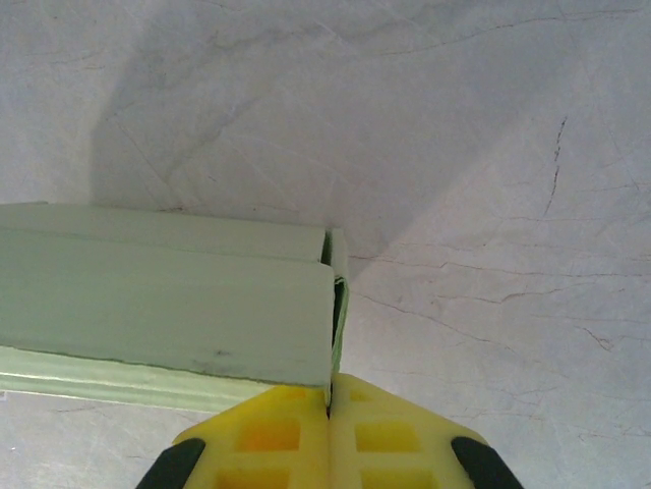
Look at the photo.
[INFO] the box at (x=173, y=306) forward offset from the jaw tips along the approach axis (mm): 8
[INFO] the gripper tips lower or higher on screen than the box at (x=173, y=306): lower
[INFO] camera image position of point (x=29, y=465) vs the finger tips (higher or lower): lower
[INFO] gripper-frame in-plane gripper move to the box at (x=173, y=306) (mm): 35 left; 20 up
